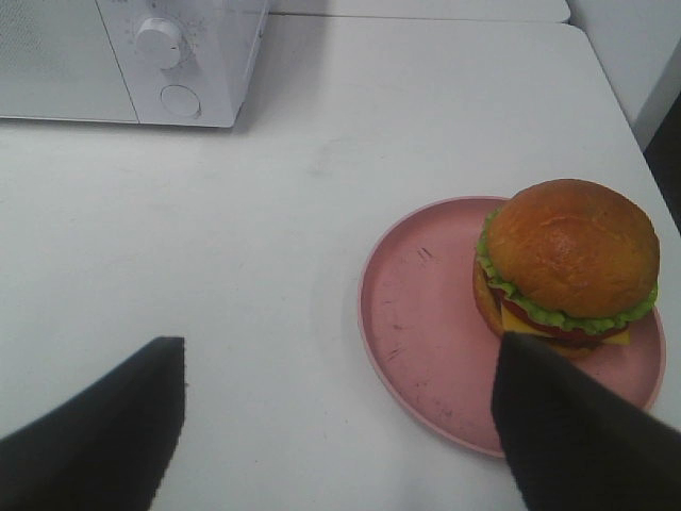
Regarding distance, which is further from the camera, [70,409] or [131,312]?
[131,312]

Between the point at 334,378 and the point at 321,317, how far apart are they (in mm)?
49

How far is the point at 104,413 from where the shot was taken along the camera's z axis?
0.274ft

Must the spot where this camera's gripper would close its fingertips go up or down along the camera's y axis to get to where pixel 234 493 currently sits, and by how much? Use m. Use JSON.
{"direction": "down", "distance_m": 0.125}

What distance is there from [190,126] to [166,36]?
0.12m

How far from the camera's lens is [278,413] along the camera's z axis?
35.4cm

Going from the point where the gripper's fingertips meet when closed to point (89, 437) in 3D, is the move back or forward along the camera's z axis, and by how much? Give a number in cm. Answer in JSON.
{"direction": "back", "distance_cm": 4.3}

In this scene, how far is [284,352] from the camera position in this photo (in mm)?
381

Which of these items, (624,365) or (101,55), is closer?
(624,365)

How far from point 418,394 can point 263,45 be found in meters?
0.46

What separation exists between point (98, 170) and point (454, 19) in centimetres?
46.3

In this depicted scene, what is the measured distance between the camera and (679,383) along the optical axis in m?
0.37

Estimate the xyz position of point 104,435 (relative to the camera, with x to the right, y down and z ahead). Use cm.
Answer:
(-3.6, 3.0, 8.1)

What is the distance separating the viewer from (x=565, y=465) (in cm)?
9.0

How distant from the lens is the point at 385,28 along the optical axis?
664 millimetres

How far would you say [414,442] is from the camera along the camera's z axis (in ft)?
1.12

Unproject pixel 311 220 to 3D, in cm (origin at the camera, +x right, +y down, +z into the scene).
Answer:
(-2.5, -1.2, 46.1)

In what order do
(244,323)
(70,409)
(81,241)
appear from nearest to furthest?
(70,409)
(244,323)
(81,241)

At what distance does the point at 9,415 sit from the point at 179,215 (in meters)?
0.19

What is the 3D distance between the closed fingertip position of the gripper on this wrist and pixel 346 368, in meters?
0.26

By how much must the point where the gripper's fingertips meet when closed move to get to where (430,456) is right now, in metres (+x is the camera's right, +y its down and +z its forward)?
(0.056, 0.108, 0.215)

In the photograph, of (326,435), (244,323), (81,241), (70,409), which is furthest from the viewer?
(81,241)

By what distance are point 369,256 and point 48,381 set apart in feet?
0.79

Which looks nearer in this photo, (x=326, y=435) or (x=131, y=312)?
(x=326, y=435)

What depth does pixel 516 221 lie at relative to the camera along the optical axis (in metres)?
0.34

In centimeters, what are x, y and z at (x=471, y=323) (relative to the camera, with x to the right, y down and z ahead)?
(9.6, 6.5, 38.8)

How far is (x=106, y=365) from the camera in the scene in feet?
1.23
